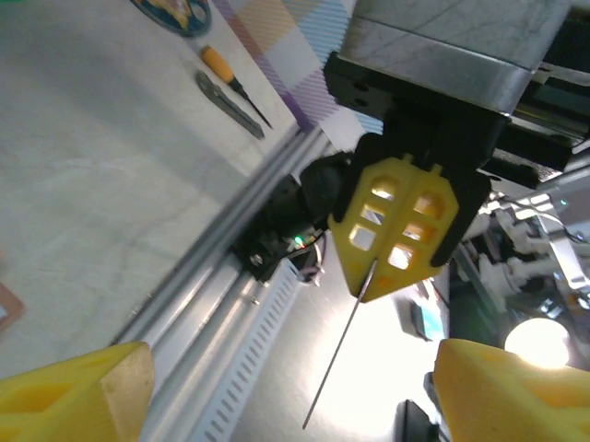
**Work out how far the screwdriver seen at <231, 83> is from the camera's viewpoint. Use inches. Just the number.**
21.9

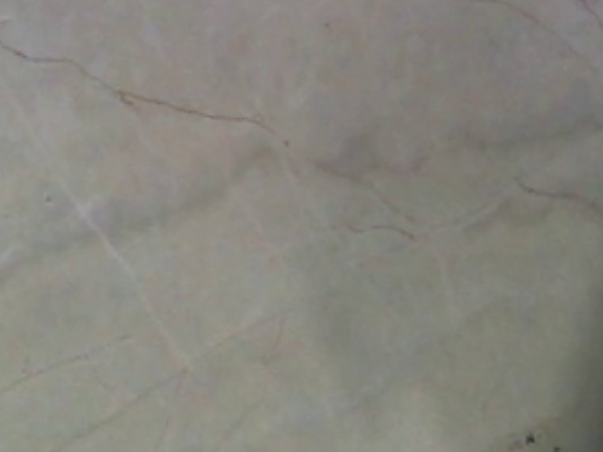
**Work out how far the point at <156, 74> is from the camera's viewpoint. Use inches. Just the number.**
3.5

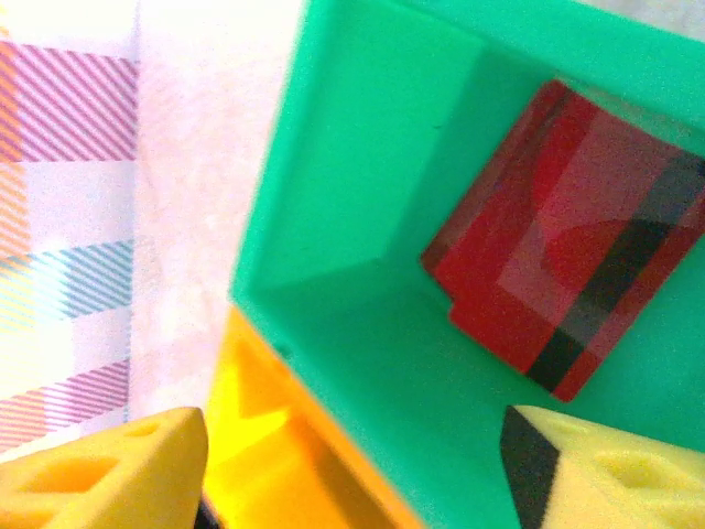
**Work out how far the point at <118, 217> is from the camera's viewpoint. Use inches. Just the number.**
16.3

